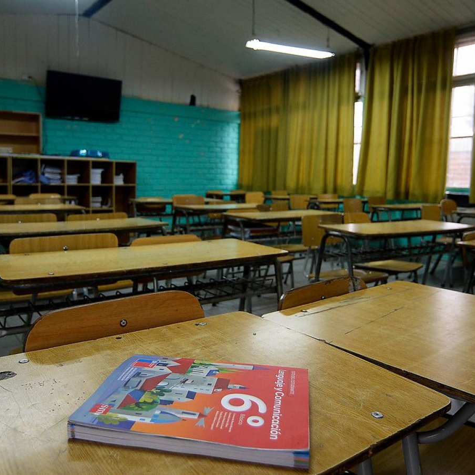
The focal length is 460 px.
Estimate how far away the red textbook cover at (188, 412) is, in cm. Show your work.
Endpoints: (69, 417), (309, 444)
Actual size: about 35.1 cm
Size in the image = sqrt((309 - 69)^2 + (444 - 417)^2) = 242 px
Distance = focal length * actual size / size in the image = 460 * 35.1 / 242 = 66.7 cm
